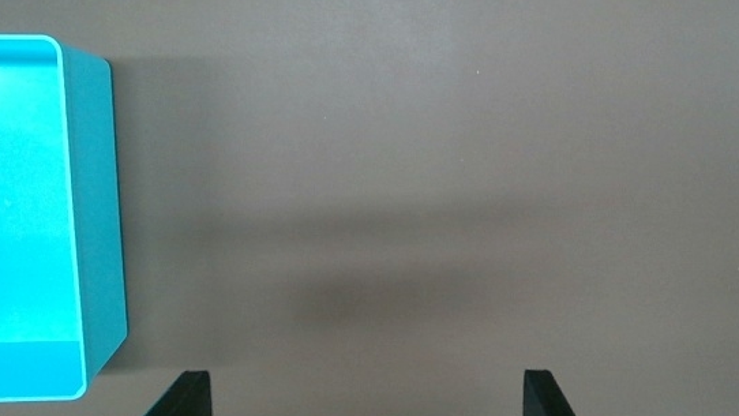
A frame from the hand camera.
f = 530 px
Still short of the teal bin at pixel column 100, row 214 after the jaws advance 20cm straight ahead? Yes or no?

Yes.

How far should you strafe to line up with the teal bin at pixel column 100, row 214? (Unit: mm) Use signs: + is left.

+277

